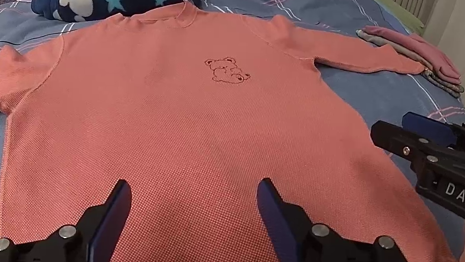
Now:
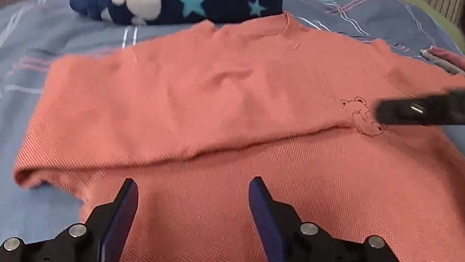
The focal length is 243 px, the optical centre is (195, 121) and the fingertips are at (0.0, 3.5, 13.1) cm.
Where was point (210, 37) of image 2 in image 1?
[117, 24]
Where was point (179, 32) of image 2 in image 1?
[96, 23]
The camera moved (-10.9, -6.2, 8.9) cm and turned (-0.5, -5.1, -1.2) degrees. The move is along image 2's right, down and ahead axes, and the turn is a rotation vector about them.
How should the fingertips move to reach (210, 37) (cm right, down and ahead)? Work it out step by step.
Match in image 1: (117, 24)
Lens distortion: too large to triangulate
Estimated depth ≈ 27.4 cm
Right of the camera ≈ 1.8 cm
Down from the camera ≈ -9.9 cm
Offset = (right, down, depth) − fingertips = (1.8, -9.9, 27.4) − (0.0, 3.5, 13.1) = (1.8, -13.4, 14.3) cm
If I closed now, would that point be between the fingertips? no
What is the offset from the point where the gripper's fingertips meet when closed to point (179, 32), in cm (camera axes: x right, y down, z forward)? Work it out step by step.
Match in image 1: (96, 23)
Lens distortion: too large to triangulate
Estimated depth ≈ 28.3 cm
Right of the camera ≈ -2.0 cm
Down from the camera ≈ -10.8 cm
Offset = (right, down, depth) − fingertips = (-2.0, -10.8, 28.3) − (0.0, 3.5, 13.1) = (-2.0, -14.3, 15.2) cm
If I closed now, would that point be between the fingertips? no
